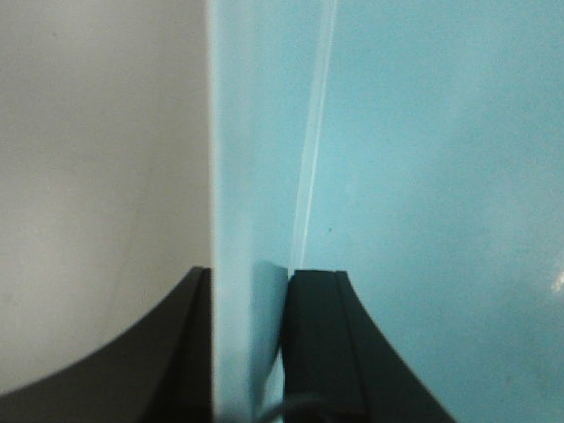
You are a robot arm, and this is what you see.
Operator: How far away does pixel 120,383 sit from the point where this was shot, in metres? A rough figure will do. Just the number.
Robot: 0.07
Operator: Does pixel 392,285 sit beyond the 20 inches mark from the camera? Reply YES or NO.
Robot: NO
